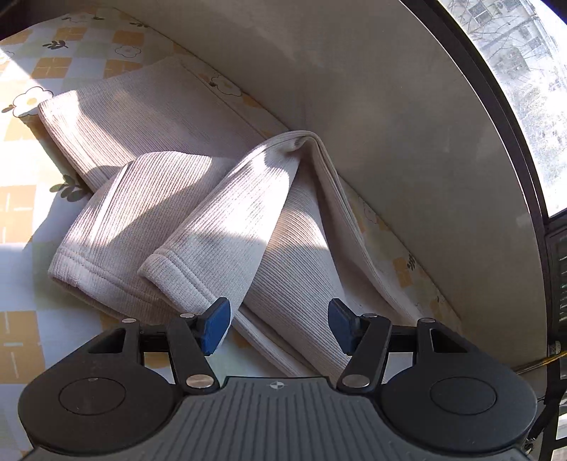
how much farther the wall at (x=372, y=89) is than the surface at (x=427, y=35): 7.8 centimetres
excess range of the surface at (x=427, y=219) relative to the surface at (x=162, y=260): 25.3 centimetres
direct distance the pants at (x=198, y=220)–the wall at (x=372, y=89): 26.7 centimetres
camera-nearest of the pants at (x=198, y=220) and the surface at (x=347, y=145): the pants at (x=198, y=220)
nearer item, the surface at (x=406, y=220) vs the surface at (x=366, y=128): the surface at (x=366, y=128)
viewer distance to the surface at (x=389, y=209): 39.8 centimetres
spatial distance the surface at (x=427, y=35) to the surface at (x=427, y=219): 27.8 centimetres
